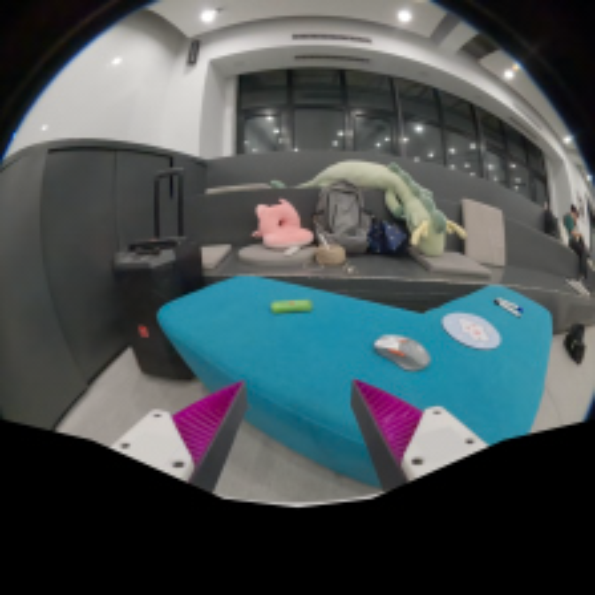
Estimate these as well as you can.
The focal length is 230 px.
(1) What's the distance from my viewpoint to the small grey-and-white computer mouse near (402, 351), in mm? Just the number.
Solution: 412
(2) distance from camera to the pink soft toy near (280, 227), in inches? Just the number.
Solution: 53.7
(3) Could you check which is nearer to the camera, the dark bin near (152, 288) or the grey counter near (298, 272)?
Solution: dark bin
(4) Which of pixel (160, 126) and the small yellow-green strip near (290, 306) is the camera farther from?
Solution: pixel (160, 126)
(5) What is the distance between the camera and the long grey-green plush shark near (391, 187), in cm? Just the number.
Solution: 124.6
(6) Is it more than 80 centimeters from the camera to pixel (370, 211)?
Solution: yes
